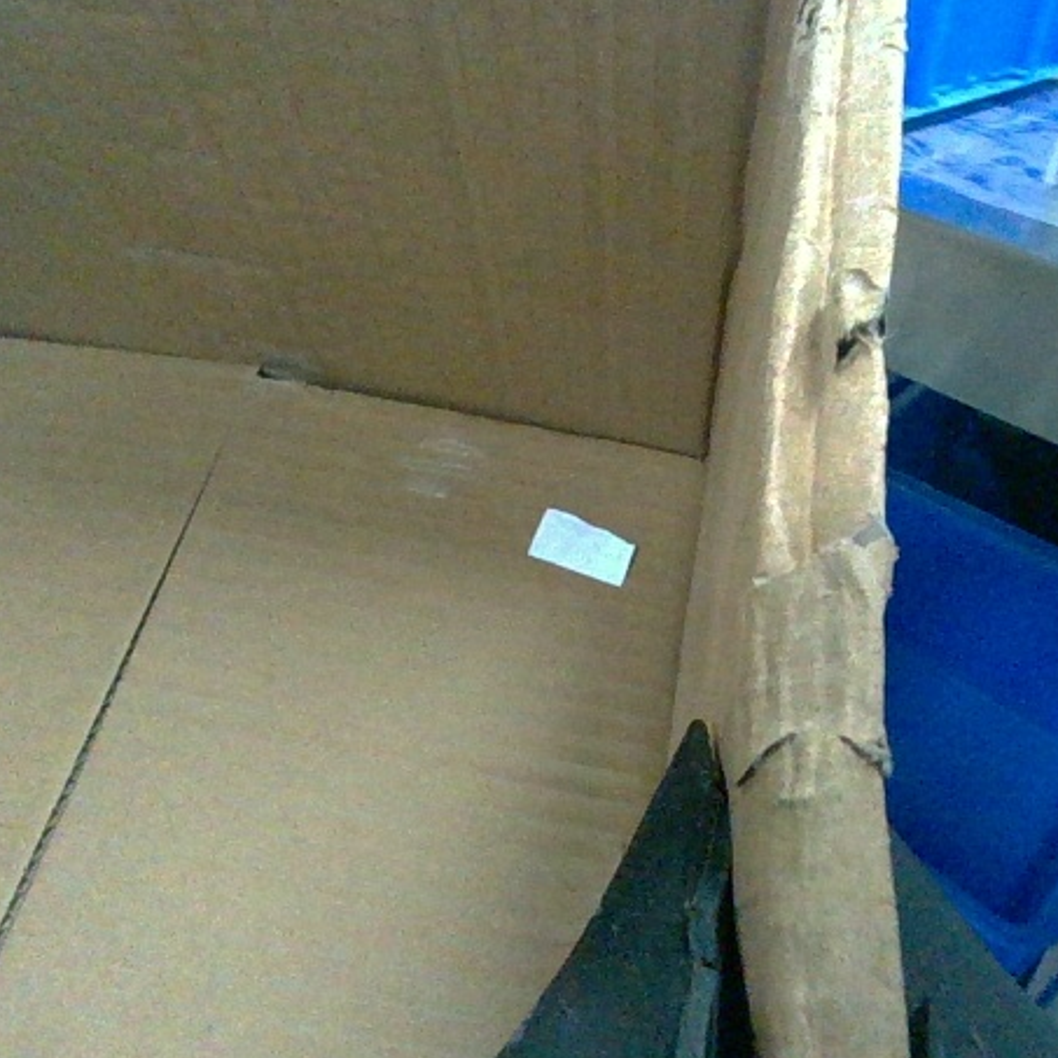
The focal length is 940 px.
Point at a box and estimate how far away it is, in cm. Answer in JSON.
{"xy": [346, 267], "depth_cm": 26.6}
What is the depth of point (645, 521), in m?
0.293
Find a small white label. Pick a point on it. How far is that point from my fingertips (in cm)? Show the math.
Where the fingertips would meet: at (746, 748), depth ≈ 10.1 cm
Small white label: at (568, 543), depth ≈ 28.9 cm
Ahead = object depth − fingertip depth = 28.9 − 10.1 = 18.8 cm
Right of the fingertips ≈ -3.8 cm
Down from the fingertips ≈ -2.1 cm
Total distance = √(ahead² + right² + down²) = √(18.8² + (-3.8)² + (-2.1)²) = 19.3 cm
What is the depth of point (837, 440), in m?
0.084
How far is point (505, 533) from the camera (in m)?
0.290
